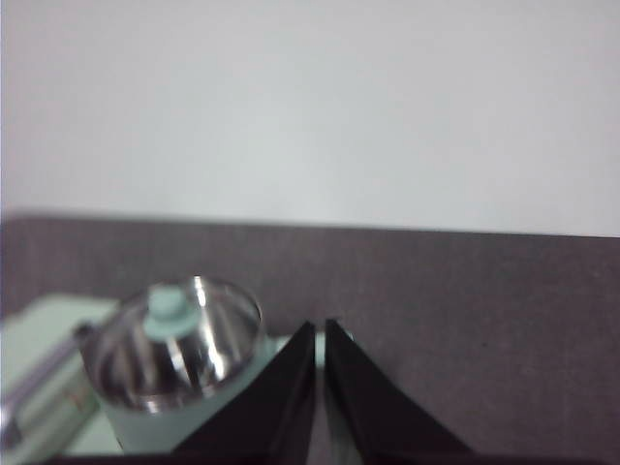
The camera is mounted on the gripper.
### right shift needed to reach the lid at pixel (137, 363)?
No

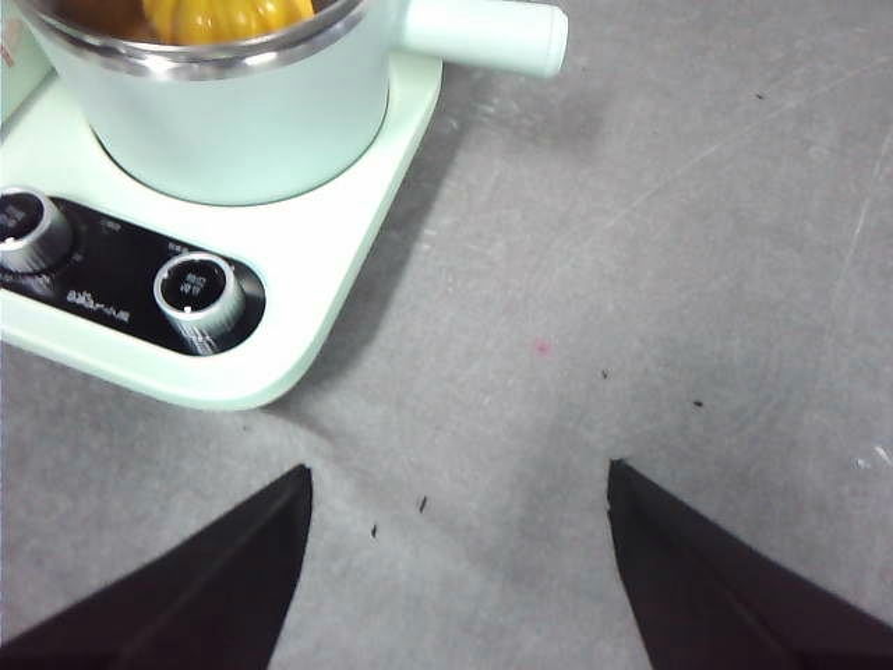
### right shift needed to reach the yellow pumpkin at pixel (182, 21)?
No

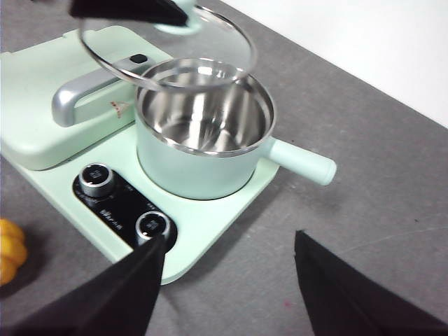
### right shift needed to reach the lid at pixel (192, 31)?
No

